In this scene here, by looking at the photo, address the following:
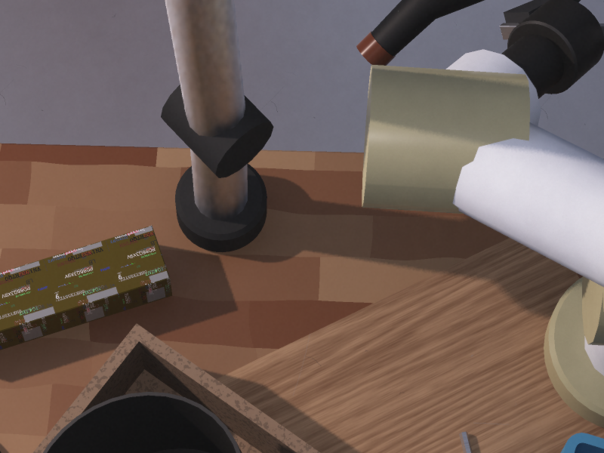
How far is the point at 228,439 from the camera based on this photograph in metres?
1.379

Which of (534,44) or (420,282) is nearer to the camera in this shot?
(534,44)

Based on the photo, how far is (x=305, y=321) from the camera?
5.017 feet

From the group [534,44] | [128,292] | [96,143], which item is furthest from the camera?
[96,143]

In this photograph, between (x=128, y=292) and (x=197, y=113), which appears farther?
(x=128, y=292)

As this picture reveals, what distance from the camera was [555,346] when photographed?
1.487 m

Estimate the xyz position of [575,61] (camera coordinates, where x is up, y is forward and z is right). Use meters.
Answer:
(0.126, 1.401, 0.208)

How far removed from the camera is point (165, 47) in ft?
7.529

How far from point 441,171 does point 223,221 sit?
0.287m

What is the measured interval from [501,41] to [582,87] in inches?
4.61

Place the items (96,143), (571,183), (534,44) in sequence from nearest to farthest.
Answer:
(571,183) → (534,44) → (96,143)

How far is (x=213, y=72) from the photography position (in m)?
1.265

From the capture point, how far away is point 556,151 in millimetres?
1278

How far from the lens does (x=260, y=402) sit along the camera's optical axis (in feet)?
4.922

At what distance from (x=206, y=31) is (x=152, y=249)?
33.8 centimetres

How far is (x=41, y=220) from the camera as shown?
1.558 m

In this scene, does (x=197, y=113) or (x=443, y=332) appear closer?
(x=197, y=113)

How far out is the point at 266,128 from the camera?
1.389 meters

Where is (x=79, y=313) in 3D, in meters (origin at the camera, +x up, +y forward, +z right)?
(-0.071, 1.499, -0.181)

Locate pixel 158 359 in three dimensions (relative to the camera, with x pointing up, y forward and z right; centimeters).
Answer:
(-10.4, 144.7, -11.3)

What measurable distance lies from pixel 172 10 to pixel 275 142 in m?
1.058

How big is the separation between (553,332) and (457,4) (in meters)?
0.283

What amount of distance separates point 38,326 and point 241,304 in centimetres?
16.8
